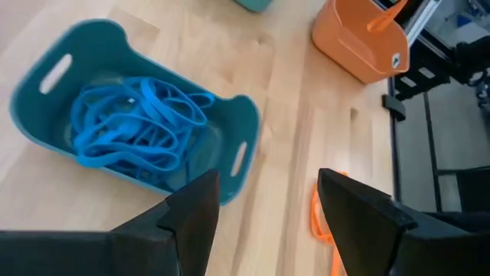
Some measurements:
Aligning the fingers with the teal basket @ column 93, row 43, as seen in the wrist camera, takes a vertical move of 2.4 in up.
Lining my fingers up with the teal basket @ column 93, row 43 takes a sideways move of 5.0 in to the left.
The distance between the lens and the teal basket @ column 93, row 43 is 7.3 in.
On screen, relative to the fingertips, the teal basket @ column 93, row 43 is higher.
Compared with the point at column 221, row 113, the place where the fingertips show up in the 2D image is lower.
